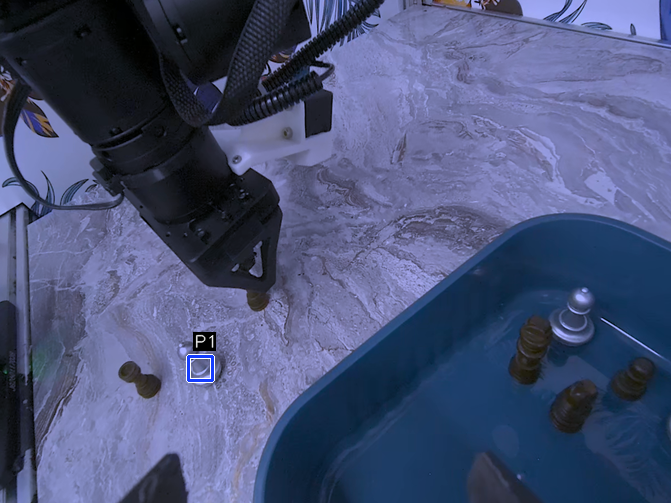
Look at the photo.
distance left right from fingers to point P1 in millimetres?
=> 99 left
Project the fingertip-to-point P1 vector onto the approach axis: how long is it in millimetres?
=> 151
